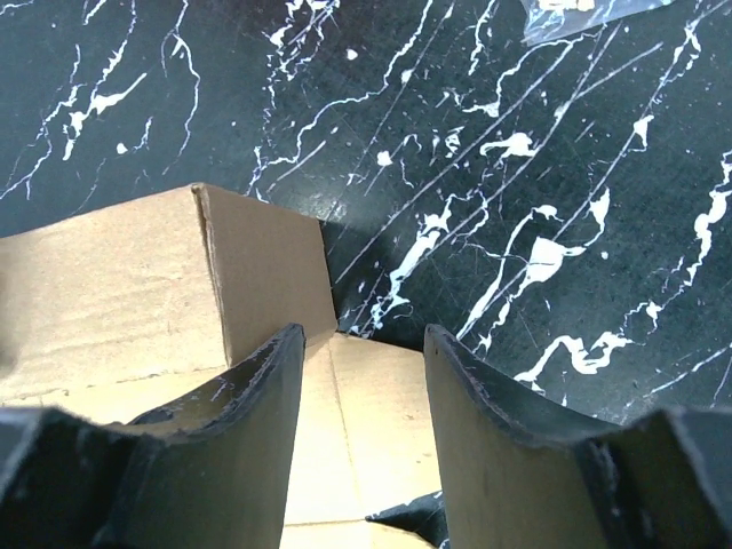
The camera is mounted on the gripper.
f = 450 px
- pixel (237,60)/the box @ (269,263) farther from lens: Pixel (237,60).
- pixel (536,235) depth estimate: 18 cm.
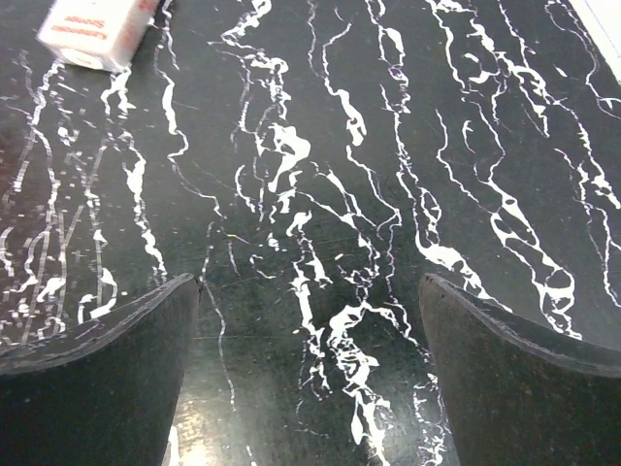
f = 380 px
- pixel (319,239)/pixel (38,346) farther from lens: Pixel (319,239).
- the small grey-and-red packet @ (95,29) depth estimate: 31 cm.
